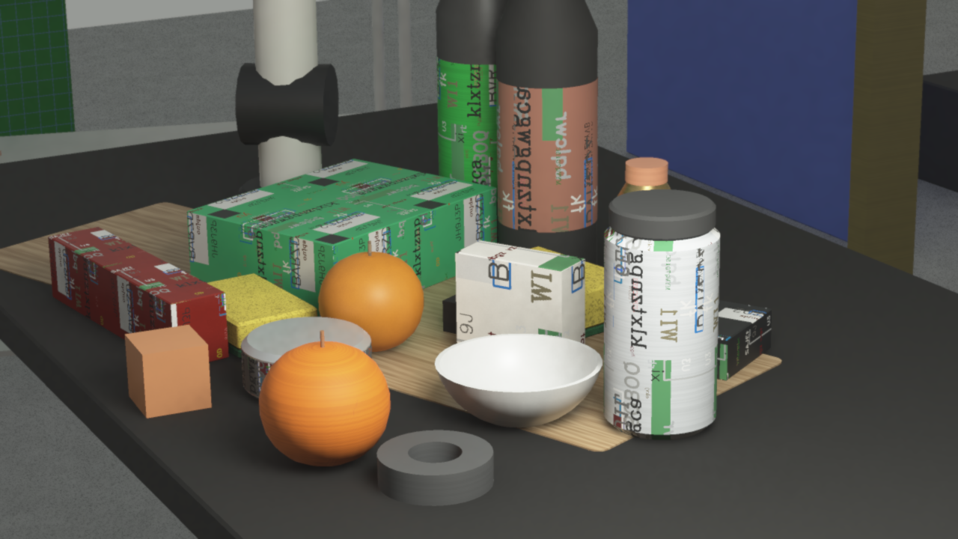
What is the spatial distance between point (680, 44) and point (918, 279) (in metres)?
2.82

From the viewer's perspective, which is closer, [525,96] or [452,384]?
[452,384]

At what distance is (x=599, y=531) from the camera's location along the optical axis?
119.0 cm

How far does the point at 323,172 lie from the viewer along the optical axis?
1.69m

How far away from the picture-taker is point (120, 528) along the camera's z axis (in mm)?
2834

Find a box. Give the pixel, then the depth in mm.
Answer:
(519, 293), 1419 mm

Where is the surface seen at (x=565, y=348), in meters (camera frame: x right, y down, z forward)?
(0.056, 0.051, 1.383)

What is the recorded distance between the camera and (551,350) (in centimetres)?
138.9

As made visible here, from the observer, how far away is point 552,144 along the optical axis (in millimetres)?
1579

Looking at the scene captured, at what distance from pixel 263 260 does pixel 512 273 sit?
228 millimetres

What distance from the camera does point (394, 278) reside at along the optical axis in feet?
4.73

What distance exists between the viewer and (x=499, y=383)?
1.39 meters

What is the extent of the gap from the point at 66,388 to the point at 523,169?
376 mm

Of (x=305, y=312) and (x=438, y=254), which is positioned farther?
(x=438, y=254)

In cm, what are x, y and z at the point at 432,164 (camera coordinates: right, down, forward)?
(-4.3, -9.6, 194.5)

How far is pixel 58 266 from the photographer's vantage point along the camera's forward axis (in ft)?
5.16

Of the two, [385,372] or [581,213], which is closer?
[385,372]

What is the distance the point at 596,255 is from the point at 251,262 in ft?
0.88
